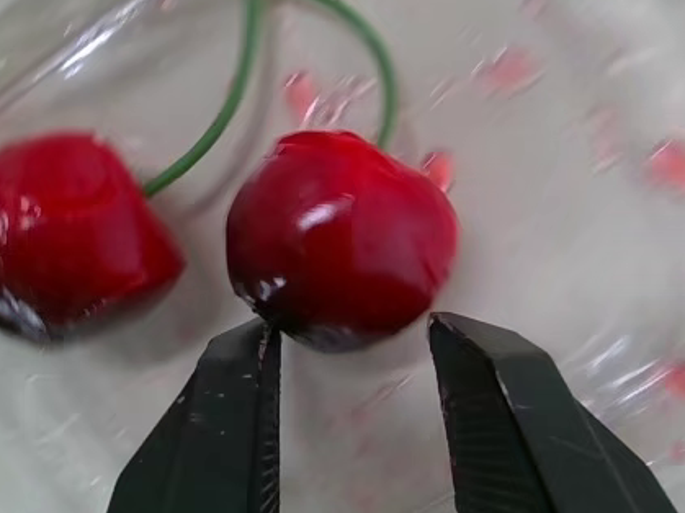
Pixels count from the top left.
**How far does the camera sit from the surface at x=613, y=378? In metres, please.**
About 0.112 metres from the camera.

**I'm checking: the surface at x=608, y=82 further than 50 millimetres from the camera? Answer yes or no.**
Yes.

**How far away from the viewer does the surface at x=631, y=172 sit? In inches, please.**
4.2 inches, roughly.

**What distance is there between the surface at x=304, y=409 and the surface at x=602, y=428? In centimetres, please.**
My estimate is 5.5 centimetres.

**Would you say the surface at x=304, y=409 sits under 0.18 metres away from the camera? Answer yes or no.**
Yes.

